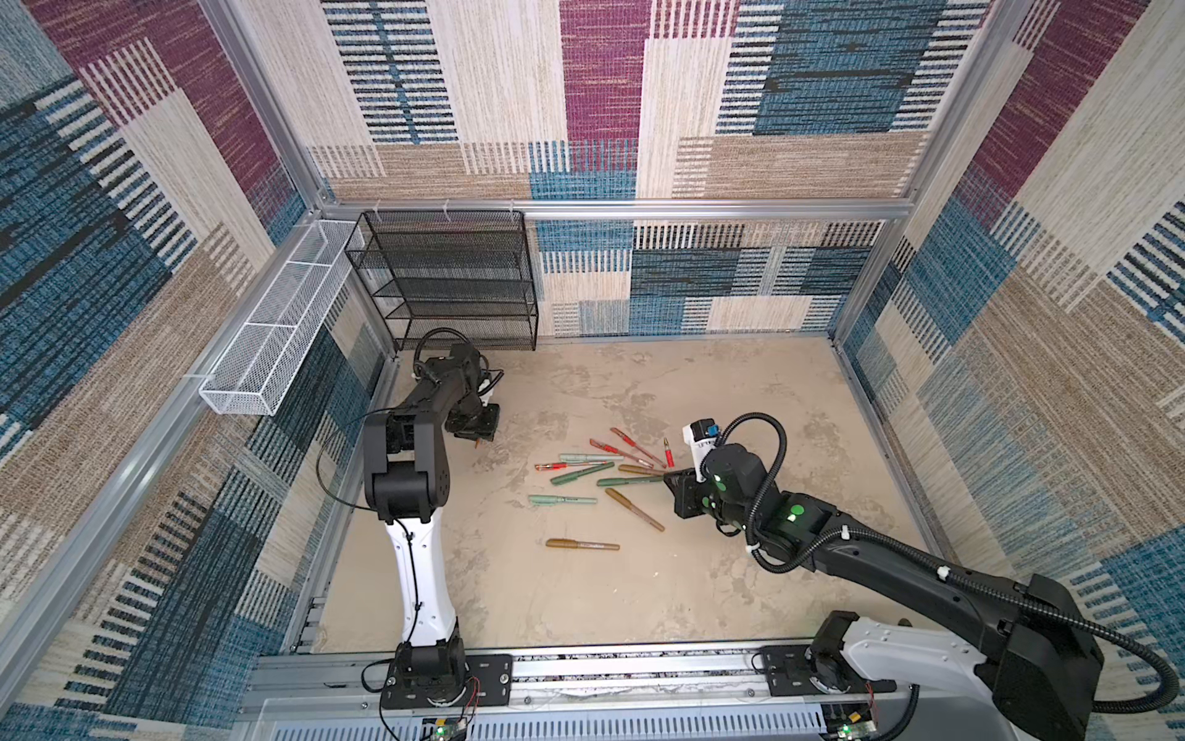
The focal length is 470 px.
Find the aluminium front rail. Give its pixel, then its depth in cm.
(279, 699), 73.9 cm
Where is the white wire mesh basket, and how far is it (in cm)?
(255, 370), 72.0 cm
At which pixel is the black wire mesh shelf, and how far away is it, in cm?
(439, 279), 111.1 cm
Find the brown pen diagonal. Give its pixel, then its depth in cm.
(629, 505), 92.8 cm
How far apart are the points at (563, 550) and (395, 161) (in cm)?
80.4
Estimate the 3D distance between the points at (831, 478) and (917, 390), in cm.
25.7
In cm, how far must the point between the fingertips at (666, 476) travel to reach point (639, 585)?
21.0
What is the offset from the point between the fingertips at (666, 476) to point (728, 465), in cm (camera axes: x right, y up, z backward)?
4.9, 5.5, 20.8
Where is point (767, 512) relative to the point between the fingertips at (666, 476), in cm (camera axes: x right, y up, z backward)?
10.2, -0.8, 20.0
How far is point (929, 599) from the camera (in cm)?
47.2
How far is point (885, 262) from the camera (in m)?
1.063
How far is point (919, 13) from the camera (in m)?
0.726
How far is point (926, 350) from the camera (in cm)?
94.2
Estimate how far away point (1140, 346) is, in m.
0.565
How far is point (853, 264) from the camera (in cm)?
110.5
